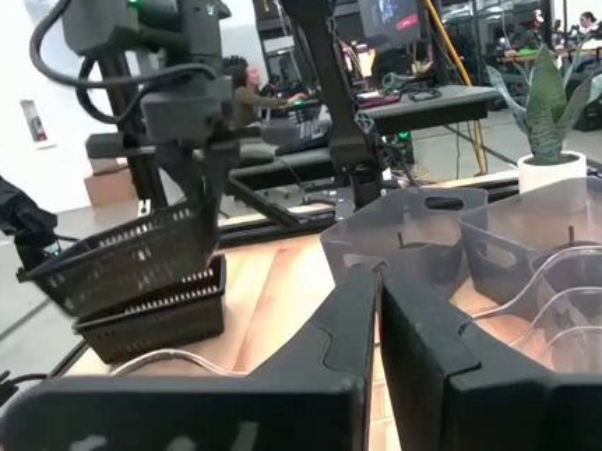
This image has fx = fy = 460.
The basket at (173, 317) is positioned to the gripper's left.
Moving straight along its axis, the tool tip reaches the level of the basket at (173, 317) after 311 millimetres.
